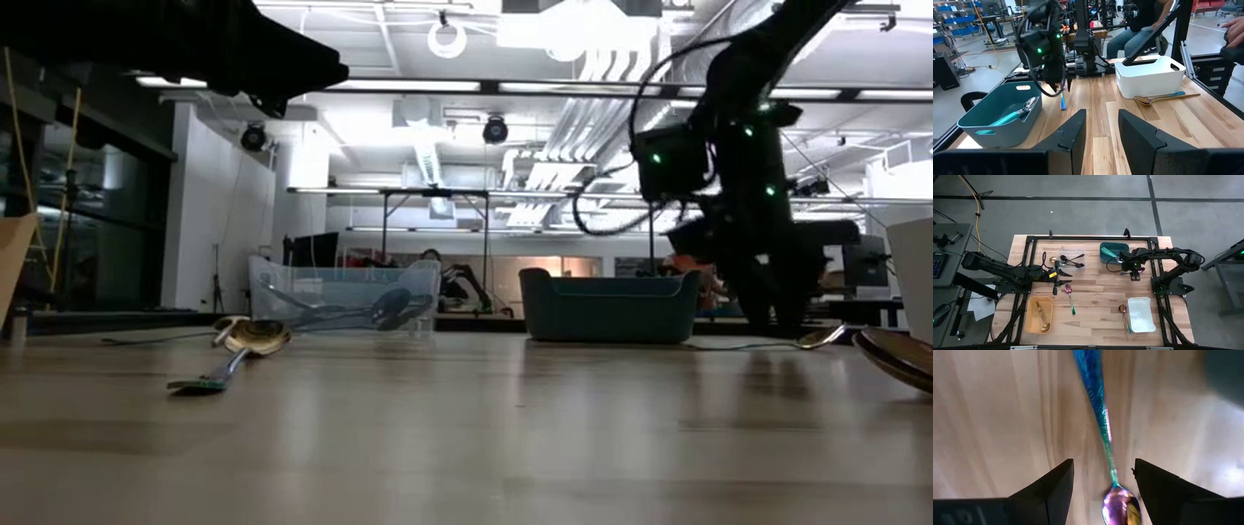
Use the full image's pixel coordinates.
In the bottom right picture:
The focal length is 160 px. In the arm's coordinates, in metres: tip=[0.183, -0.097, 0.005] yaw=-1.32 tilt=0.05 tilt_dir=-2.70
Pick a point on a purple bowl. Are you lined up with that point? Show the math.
Purple bowl: at (1119, 506)
Where the gripper would land: (1105, 453)
Error right in the image ≈ 0.014 m
Error up in the image ≈ -0.047 m
Image right, in the arm's axes = (cos(yaw), sin(yaw)) = (cos(-1.32), sin(-1.32)) = (0.248, -0.969)
Image up, in the arm's axes = (-sin(yaw), cos(yaw)) = (0.969, 0.248)
Move = error right × image right + error up × image up = 0.014 × (0.248, -0.969) + (-0.047) × (0.969, 0.248) = (-0.042, -0.025) m
Target = tip + move = (0.183, -0.097) + (-0.042, -0.025) = (0.141, -0.122) m
Length of the move = √((-0.042)² + (-0.025)²) = 0.049 m
Lined up (within 0.02 m)? 0.049 ≥ 0.02, so no
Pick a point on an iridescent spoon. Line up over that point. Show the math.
Iridescent spoon: at (1104, 433)
Where the gripper would land: (1105, 453)
Error right in the image ≈ -0.002 m
Error up in the image ≈ 0.018 m
Image right, in the arm's axes = (cos(yaw), sin(yaw)) = (cos(-1.32), sin(-1.32)) = (0.248, -0.969)
Image up, in the arm's axes = (-sin(yaw), cos(yaw)) = (0.969, 0.248)
Move = error right × image right + error up × image up = -0.002 × (0.248, -0.969) + 0.018 × (0.969, 0.248) = (0.017, 0.006) m
Target = tip + move = (0.183, -0.097) + (0.017, 0.006) = (0.200, -0.091) m
Length of the move = √(0.017² + 0.006²) = 0.018 m
Lined up before the move (within 0.02 m)? 0.018 < 0.02, so yes
